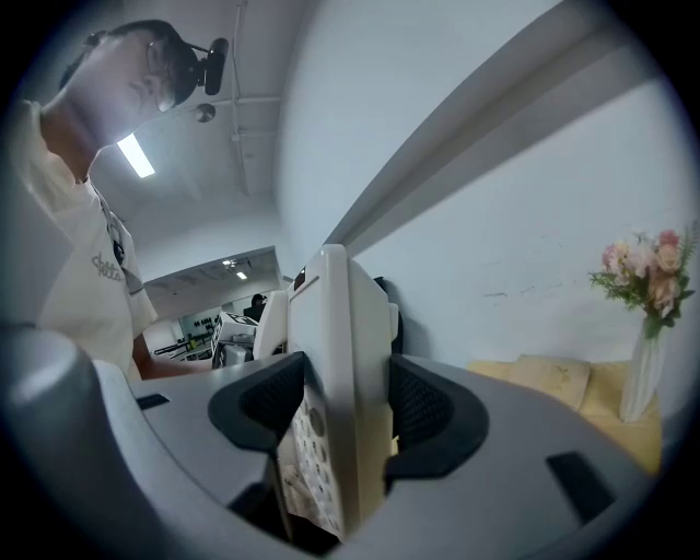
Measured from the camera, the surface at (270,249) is 295.4 cm away.
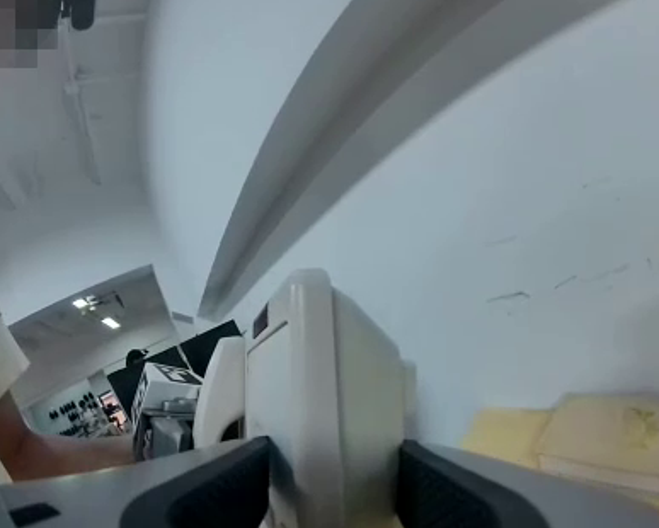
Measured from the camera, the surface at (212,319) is 250.6 cm away.
